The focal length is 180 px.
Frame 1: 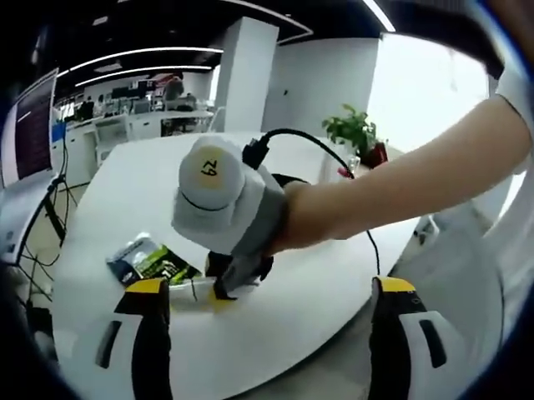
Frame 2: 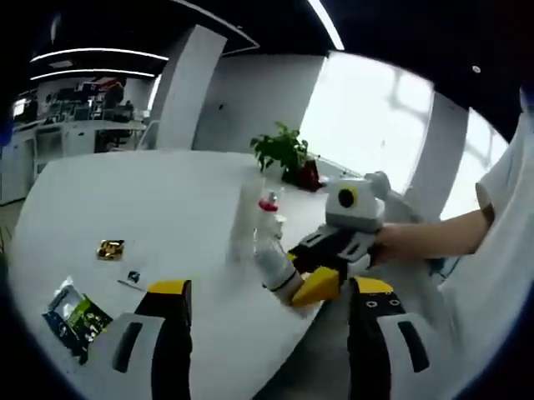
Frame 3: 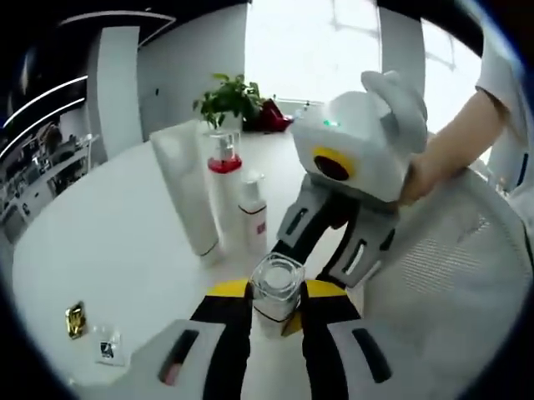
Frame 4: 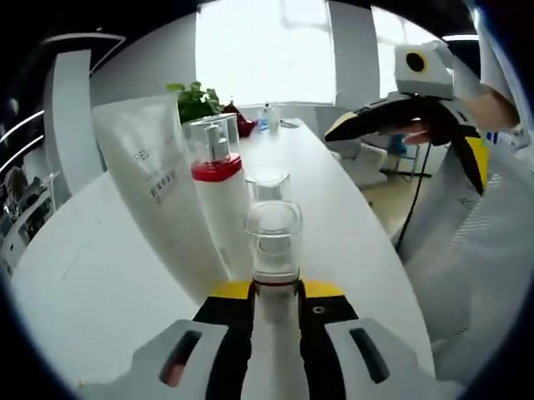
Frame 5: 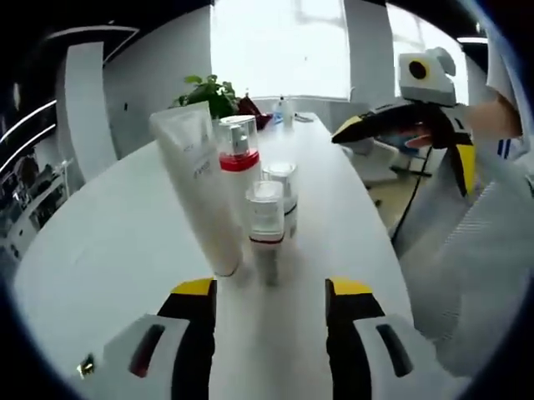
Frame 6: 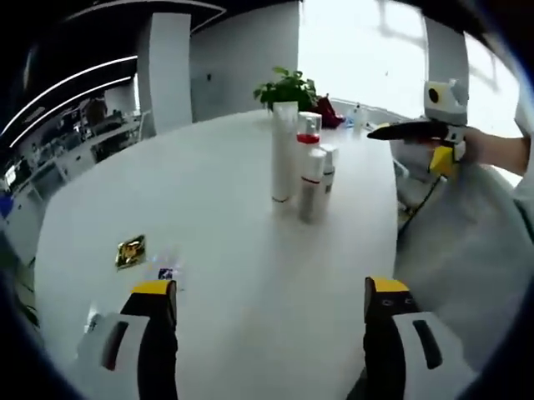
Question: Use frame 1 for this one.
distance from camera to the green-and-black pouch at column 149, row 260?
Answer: Depth: 9.2 inches.

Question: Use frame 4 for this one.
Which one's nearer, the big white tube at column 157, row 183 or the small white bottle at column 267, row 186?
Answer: The big white tube is nearer the lens.

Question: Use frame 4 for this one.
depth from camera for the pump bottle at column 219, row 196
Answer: Estimated at 5.3 inches.

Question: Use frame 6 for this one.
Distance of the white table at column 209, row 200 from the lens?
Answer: Approximately 13.6 inches.

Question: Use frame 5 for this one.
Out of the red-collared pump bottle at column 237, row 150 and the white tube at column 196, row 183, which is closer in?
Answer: It's the white tube.

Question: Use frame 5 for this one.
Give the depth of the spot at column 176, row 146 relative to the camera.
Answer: About 3.4 inches from the camera.

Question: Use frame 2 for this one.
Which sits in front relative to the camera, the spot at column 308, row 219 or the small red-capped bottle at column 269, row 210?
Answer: The closer one is the small red-capped bottle at column 269, row 210.

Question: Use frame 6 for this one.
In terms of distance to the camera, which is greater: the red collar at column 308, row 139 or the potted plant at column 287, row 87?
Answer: I'd go with the potted plant.

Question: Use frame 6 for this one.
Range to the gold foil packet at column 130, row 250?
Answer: 8.7 inches from the camera.

